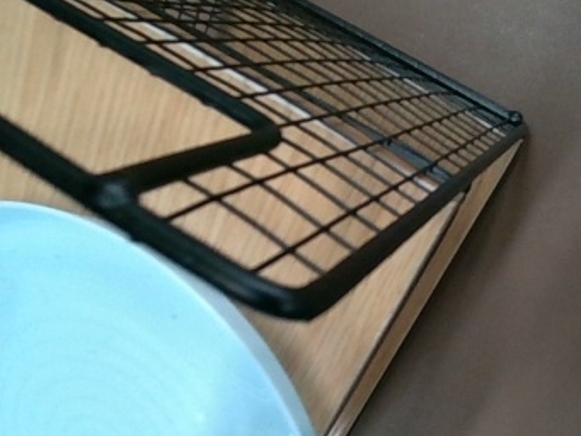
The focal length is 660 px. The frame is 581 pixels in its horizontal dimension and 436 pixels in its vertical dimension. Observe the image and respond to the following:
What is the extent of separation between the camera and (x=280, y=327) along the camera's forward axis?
0.618 feet

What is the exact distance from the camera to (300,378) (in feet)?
0.620

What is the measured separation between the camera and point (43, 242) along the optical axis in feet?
0.665

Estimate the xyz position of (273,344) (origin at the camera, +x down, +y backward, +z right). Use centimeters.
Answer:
(3.7, -19.0, -0.5)

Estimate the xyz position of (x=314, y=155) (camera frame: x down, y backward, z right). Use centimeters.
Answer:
(-1.2, -13.6, 0.5)

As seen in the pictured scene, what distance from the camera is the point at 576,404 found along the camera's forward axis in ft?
1.035

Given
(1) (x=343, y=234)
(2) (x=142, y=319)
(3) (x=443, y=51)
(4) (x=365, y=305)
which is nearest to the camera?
(1) (x=343, y=234)

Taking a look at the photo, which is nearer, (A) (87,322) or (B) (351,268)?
(B) (351,268)

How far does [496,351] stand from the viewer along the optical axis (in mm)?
328

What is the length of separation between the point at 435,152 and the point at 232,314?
0.244ft

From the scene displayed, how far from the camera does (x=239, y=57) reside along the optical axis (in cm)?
18.2

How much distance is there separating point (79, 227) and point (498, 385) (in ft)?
0.770

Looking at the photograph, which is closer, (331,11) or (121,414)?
(121,414)

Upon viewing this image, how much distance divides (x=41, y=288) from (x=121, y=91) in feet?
0.227

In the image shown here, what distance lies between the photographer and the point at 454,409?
0.345 metres

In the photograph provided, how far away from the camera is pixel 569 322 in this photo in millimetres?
309

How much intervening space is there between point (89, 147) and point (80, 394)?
0.082 m

